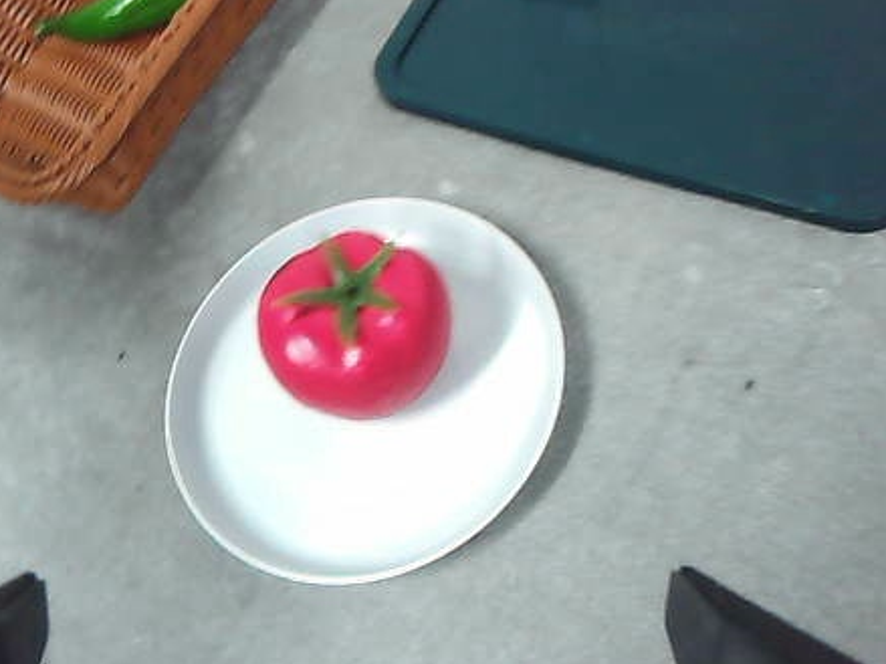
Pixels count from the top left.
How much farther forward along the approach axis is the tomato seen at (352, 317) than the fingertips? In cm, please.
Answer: 23.9
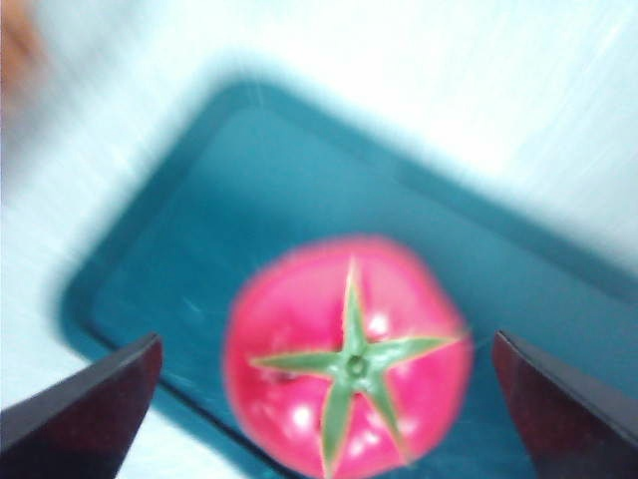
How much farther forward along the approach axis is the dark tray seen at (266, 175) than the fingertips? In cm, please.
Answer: 10.9
